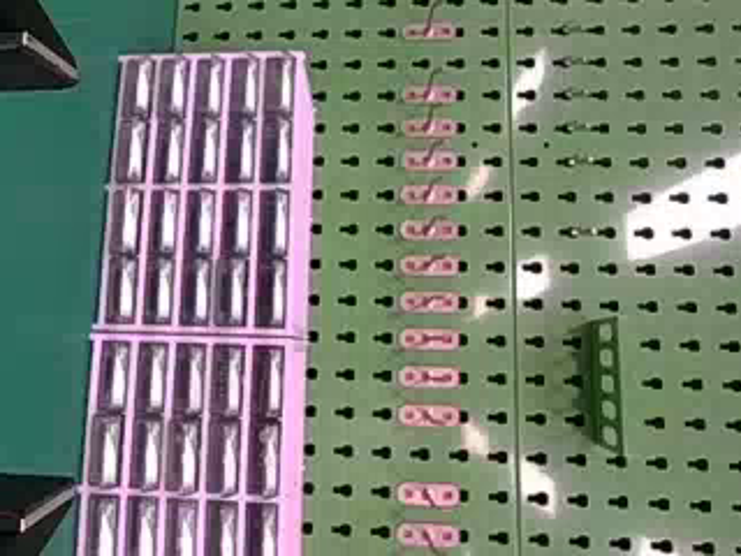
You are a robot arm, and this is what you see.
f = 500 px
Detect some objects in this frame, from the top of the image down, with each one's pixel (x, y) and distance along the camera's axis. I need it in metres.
pink pegboard hook: [431, 193]; 0.692 m
pink pegboard hook: [441, 228]; 0.684 m
pink pegboard hook: [413, 265]; 0.680 m
pink pegboard hook: [411, 302]; 0.674 m
pink pegboard hook: [411, 339]; 0.667 m
pink pegboard hook: [411, 376]; 0.659 m
pink pegboard hook: [411, 415]; 0.651 m
pink pegboard hook: [415, 494]; 0.636 m

